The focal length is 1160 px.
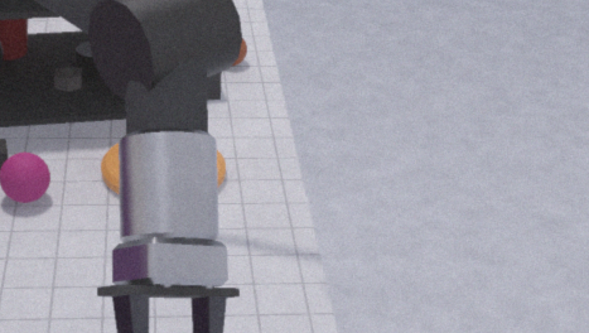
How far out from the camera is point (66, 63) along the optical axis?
1.441 m

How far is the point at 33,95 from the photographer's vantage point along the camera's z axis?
4.474 feet

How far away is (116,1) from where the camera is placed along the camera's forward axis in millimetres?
742

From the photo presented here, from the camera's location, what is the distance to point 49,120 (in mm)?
1319

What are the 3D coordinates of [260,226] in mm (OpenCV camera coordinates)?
(-34, 60, 1169)

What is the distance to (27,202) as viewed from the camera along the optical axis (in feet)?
3.830

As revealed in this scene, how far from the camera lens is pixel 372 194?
9.150 ft

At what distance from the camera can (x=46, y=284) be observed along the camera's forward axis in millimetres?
1064

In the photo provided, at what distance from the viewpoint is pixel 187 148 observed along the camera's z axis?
2.426 feet

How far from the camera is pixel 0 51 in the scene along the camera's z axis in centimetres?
136.7
